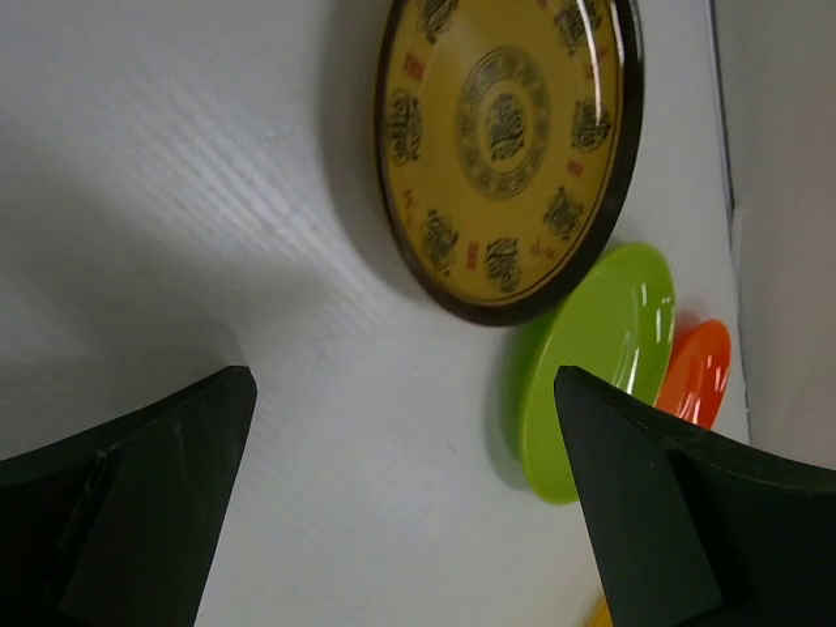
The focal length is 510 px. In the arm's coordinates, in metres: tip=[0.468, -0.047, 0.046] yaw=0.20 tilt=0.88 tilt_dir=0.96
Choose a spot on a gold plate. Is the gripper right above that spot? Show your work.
Gold plate: pixel (508, 143)
Where the gripper would land: (339, 345)
Offset right in the picture ≈ 0.077 m
Offset up in the picture ≈ 0.065 m
Picture right, in the arm's axes = (cos(yaw), sin(yaw)) = (cos(0.20), sin(0.20)) = (0.980, 0.199)
Picture up, in the arm's axes = (-sin(yaw), cos(yaw)) = (-0.199, 0.980)
Move = offset right * picture right + offset up * picture up = 0.077 * (0.980, 0.199) + 0.065 * (-0.199, 0.980) = (0.063, 0.079) m
New position = tip + move = (0.468, -0.047) + (0.063, 0.079) = (0.531, 0.032) m
Distance to move = sqrt(0.063^2 + 0.079^2) = 0.101 m
Lined up (within 0.02 m)? 0.101 >= 0.02, so no
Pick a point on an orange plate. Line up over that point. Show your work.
Orange plate: pixel (690, 372)
Where the gripper would land: (339, 345)
Offset right in the picture ≈ 0.310 m
Offset up in the picture ≈ -0.103 m
Picture right, in the arm's axes = (cos(yaw), sin(yaw)) = (cos(0.20), sin(0.20)) = (0.980, 0.199)
Picture up, in the arm's axes = (-sin(yaw), cos(yaw)) = (-0.199, 0.980)
Move = offset right * picture right + offset up * picture up = 0.310 * (0.980, 0.199) + (-0.103) * (-0.199, 0.980) = (0.324, -0.039) m
New position = tip + move = (0.468, -0.047) + (0.324, -0.039) = (0.792, -0.086) m
Distance to move = sqrt(0.324^2 + (-0.039)^2) = 0.326 m
Already lined up (within 0.02 m)? 0.326 >= 0.02, so no
